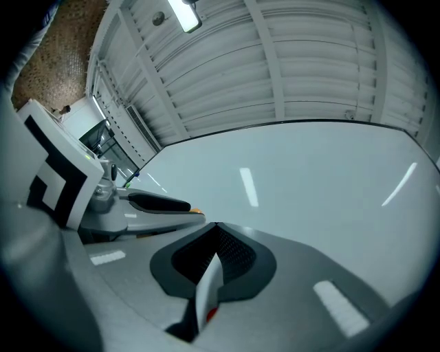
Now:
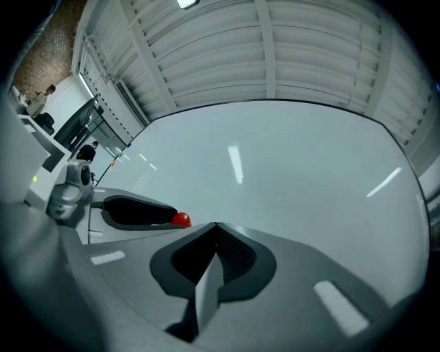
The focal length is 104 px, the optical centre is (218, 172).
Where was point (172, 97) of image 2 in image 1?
[182, 122]
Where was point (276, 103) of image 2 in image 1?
[306, 125]
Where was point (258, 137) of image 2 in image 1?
[308, 178]
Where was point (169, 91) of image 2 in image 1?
[178, 115]
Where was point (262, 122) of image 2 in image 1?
[303, 153]
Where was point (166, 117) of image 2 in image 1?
[177, 144]
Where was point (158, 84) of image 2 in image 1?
[168, 109]
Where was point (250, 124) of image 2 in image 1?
[290, 158]
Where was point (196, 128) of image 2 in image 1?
[217, 163]
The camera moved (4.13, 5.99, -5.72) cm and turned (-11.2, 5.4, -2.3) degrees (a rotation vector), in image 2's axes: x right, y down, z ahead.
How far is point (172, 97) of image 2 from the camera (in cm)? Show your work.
Match in image 1: (182, 122)
Lens distortion: too large to triangulate
Depth by eye ≈ 157.0 cm
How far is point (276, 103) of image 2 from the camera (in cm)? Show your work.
Match in image 1: (306, 125)
Lens distortion: too large to triangulate
Depth by eye ≈ 27.1 cm
